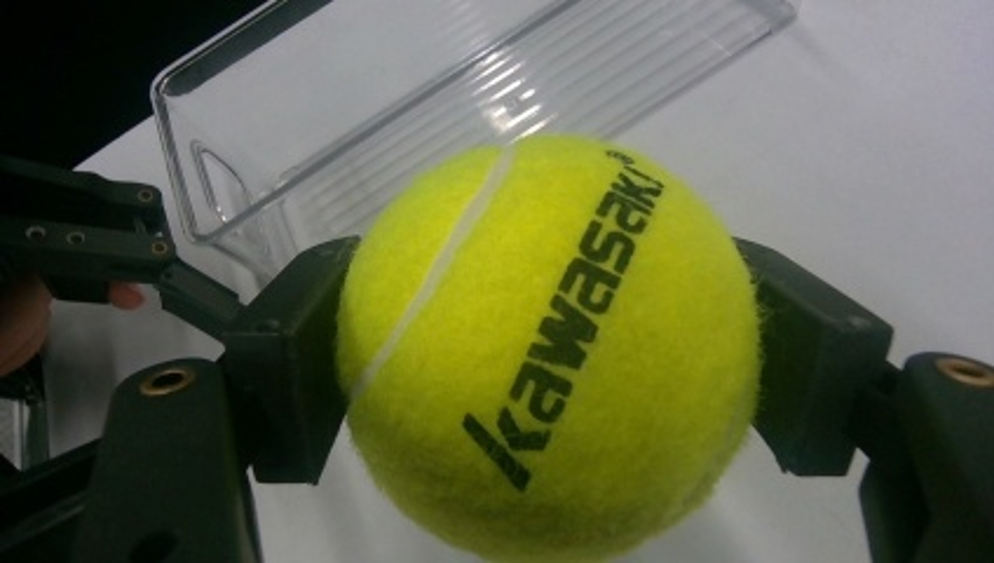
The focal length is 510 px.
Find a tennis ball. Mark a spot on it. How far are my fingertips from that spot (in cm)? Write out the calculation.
Where the fingertips would meet: pixel (536, 310), depth ≈ 11.2 cm
Tennis ball: pixel (549, 320), depth ≈ 6.5 cm
Ahead = object depth - fingertip depth = 6.5 - 11.2 = -4.7 cm
Right of the fingertips ≈ -0.2 cm
Down from the fingertips ≈ -0.2 cm
Total distance = √(ahead² + right² + down²) = √((-4.7)² + (-0.2)² + (-0.2)²) = 4.7 cm
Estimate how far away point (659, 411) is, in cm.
6.5
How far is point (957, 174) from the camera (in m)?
0.177
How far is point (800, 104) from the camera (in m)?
0.206
